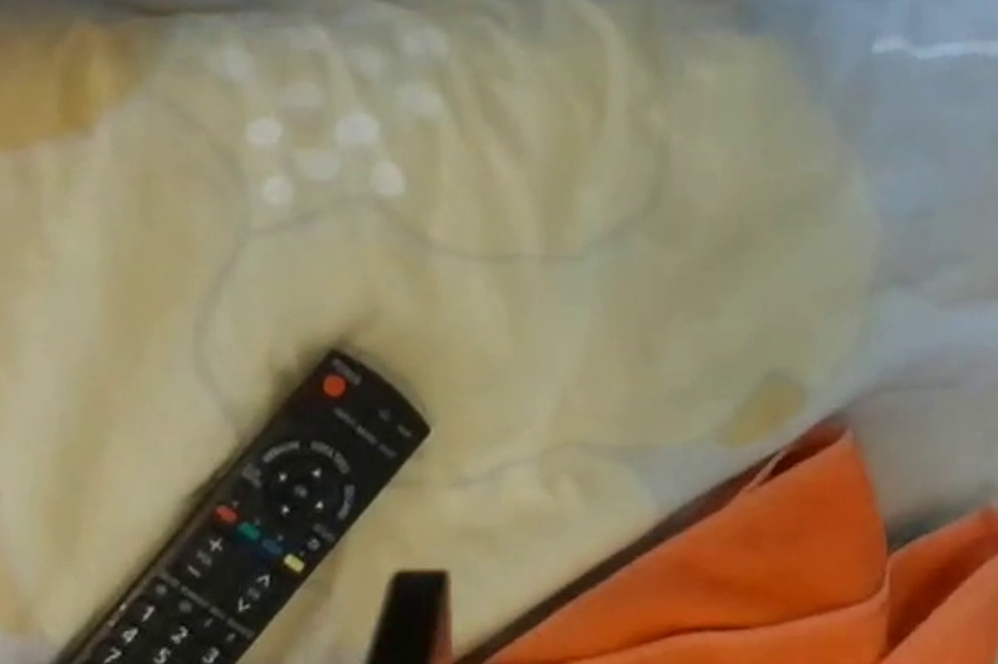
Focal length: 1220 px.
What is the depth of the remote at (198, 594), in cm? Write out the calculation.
True size: about 4.7 cm
Edge pixels: (155, 558), (253, 641)
Size in pixels = sqrt((253 - 155)^2 + (641 - 558)^2) = 128 px
Distance from the camera = focal length * true size / size in pixels = 1220 * 4.7 / 128 = 44.8 cm
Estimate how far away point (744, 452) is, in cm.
51.2
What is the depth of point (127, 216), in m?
0.44
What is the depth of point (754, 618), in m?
0.50
